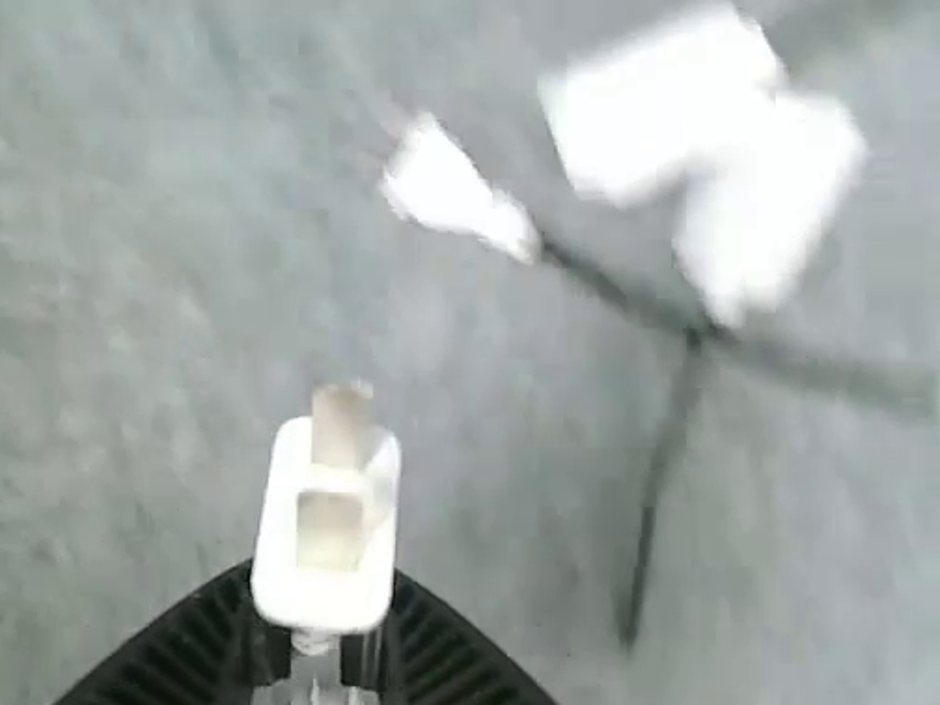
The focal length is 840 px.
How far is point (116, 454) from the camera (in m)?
0.253
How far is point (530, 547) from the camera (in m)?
0.290
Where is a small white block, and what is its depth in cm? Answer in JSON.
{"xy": [638, 112], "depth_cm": 23.6}
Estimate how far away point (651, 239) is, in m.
0.252
